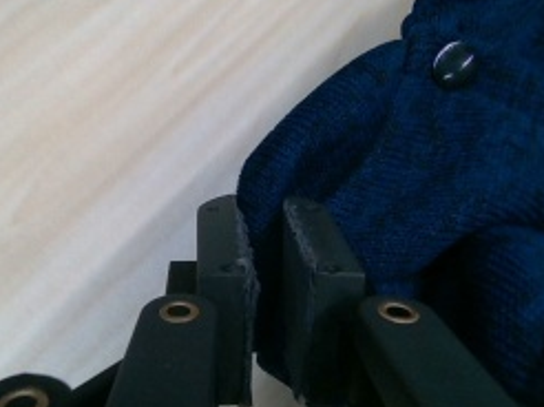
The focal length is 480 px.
- Do you know how wide the dark snap button seen at (456, 60) is? Reply in plain English.
- The true width of the dark snap button seen at (456, 60) is 1.1 cm.
- Say the depth of the dark snap button seen at (456, 60). Reply in plain English.
- The distance from the camera to the dark snap button seen at (456, 60) comes out to 12.7 cm.
- For this image, determine the depth of the blue garment seen at (498, 184). Reply in plain English.
- The distance from the camera to the blue garment seen at (498, 184) comes out to 11.0 cm.
